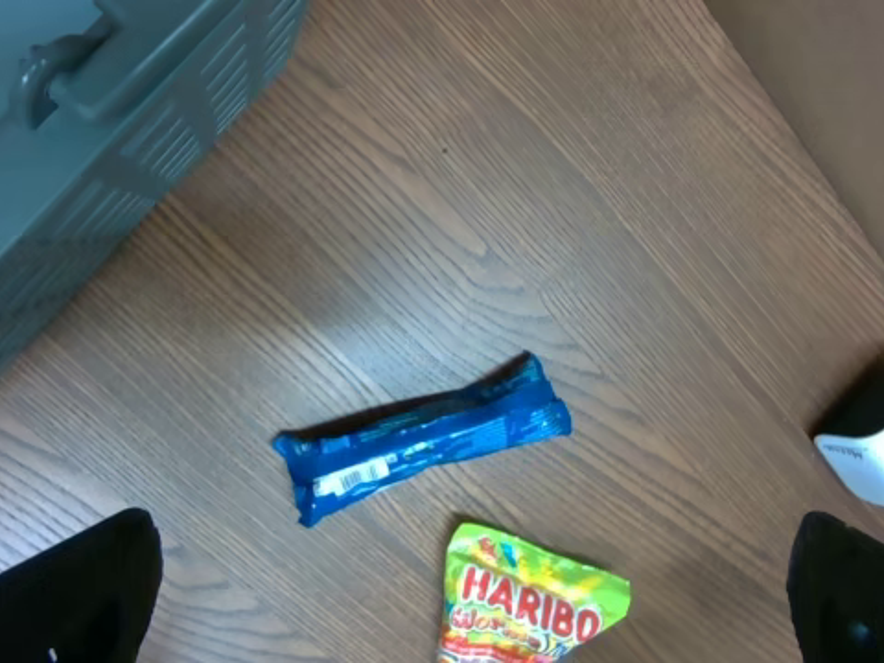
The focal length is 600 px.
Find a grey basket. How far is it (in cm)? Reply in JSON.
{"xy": [11, 201], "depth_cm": 16.2}
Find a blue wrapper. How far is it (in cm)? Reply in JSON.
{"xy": [503, 413], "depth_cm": 40.2}
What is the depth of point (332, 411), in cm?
40.3
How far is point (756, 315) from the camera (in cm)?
49.1
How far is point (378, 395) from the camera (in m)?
0.411
